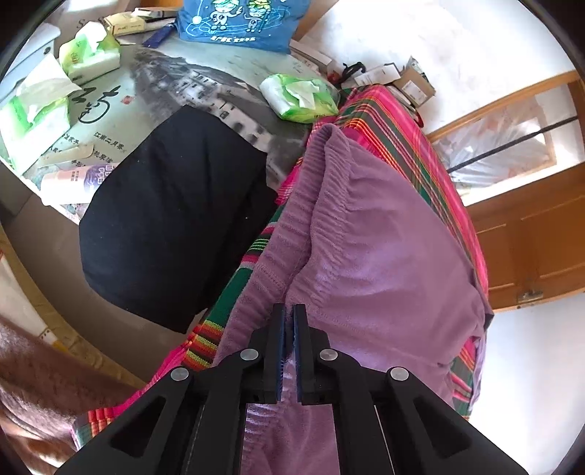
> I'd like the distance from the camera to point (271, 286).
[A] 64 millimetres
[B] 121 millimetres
B
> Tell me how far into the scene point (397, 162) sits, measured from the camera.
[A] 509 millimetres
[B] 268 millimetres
B
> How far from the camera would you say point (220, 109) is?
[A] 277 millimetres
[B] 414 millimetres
A
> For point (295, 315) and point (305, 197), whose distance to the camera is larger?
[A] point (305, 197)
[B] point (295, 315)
A
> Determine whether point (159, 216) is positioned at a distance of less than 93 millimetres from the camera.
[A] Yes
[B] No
B
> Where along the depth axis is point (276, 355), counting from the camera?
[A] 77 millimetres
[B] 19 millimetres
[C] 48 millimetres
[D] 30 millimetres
A
